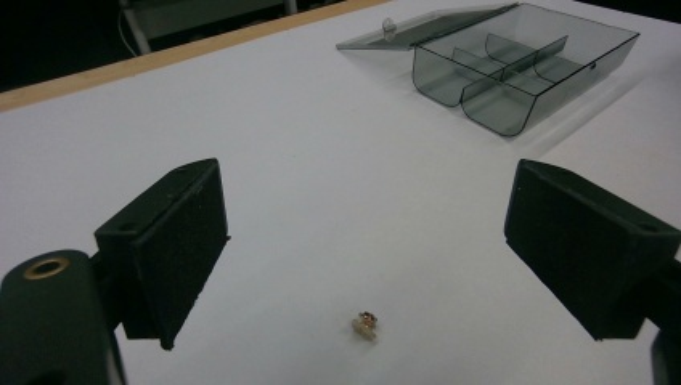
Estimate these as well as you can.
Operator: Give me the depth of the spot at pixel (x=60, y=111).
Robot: 35.4cm
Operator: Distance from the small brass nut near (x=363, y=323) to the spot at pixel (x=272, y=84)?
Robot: 28.5cm
